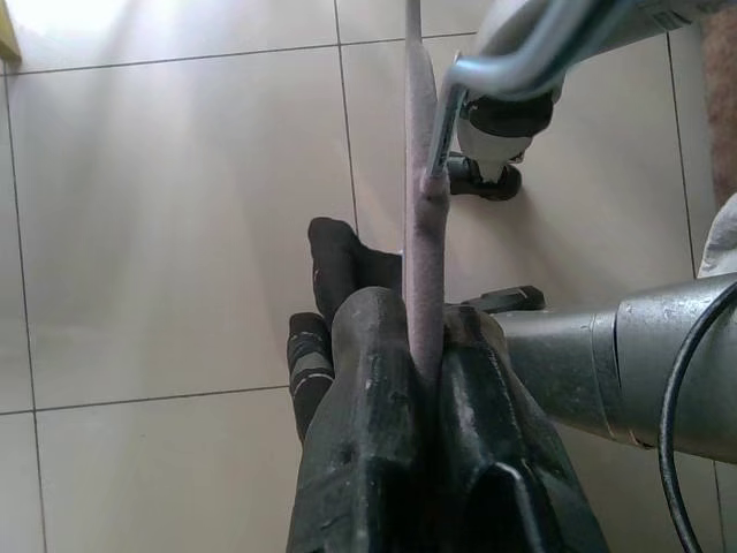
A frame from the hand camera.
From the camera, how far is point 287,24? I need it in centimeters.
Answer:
The camera is 74.2 cm from point 287,24.
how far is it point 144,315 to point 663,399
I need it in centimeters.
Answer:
Around 71.6 cm.
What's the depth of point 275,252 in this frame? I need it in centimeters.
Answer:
Point 275,252 sits about 73.6 cm away.
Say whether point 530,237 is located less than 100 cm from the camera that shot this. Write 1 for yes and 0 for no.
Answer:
1
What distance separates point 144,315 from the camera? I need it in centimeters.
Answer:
Estimated at 73.2 cm.
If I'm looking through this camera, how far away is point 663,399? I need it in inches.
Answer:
The camera is 8.4 in from point 663,399.
